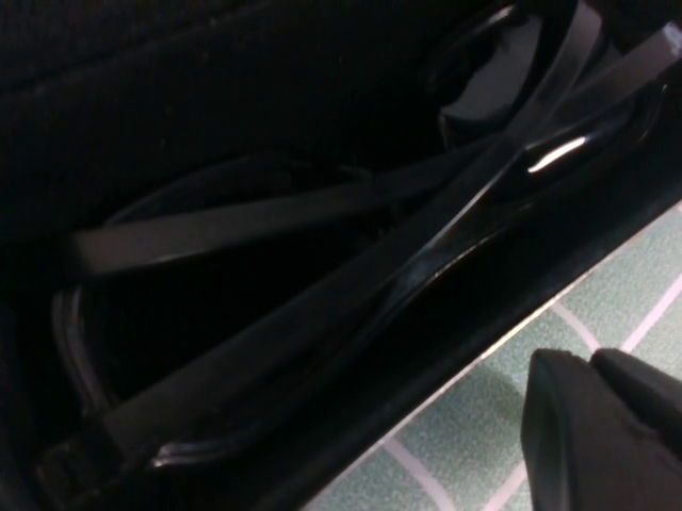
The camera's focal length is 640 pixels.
### Next: the point at (597, 175) or the point at (256, 395), which is closer to the camera?
the point at (256, 395)

### Estimate how far from the lens the point at (377, 273) is.
9.4 cm

### Does the point at (558, 383) fall at a range of less than 7 cm from the camera? Return a boolean.
false

### Compute the norm of the vector from the point at (256, 395) to the point at (679, 238).
11.7 cm

### What's the range from the camera to the point at (585, 372)?
10.0 cm

### What's the camera's distance to the point at (671, 153)?
11.1 cm

